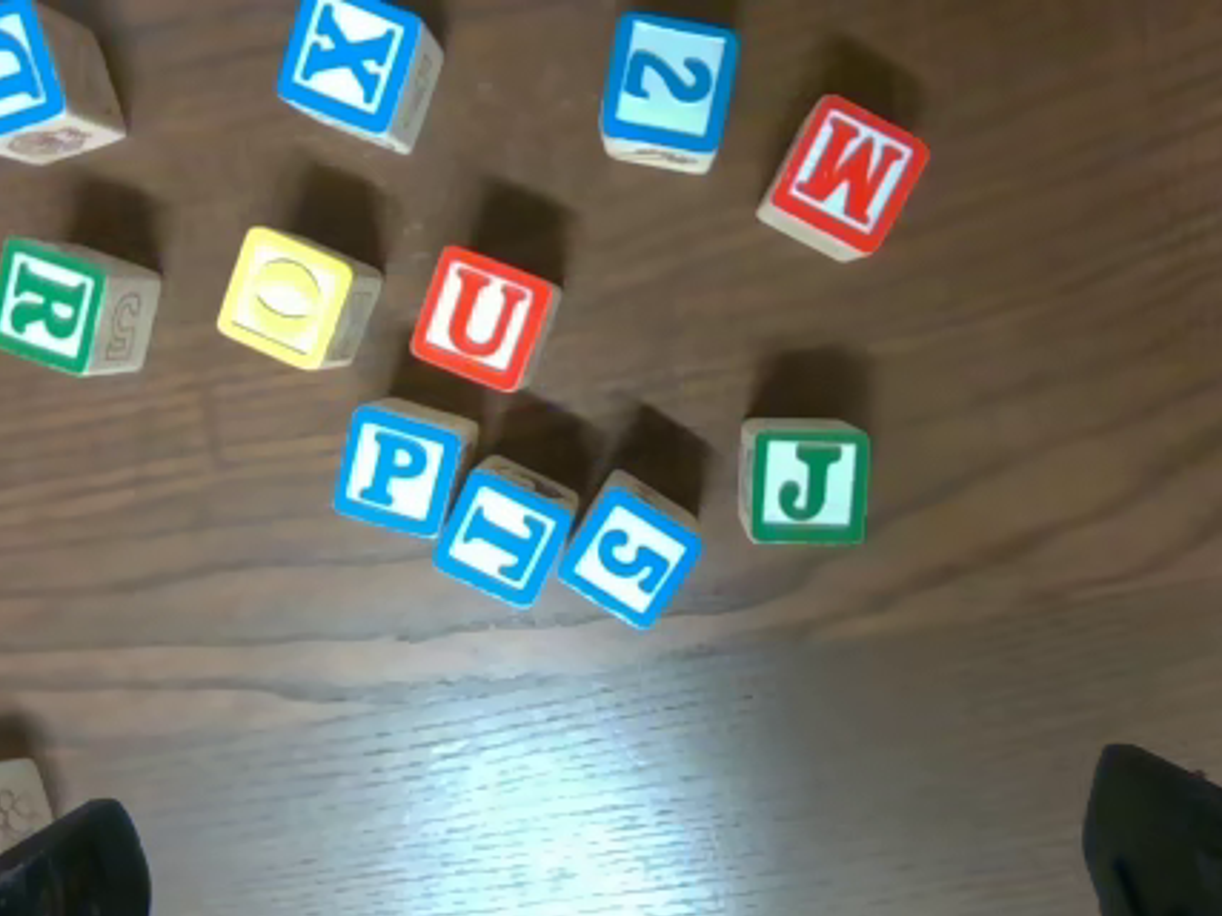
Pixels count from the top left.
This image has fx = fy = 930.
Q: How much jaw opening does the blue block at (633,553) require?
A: 3.0 cm
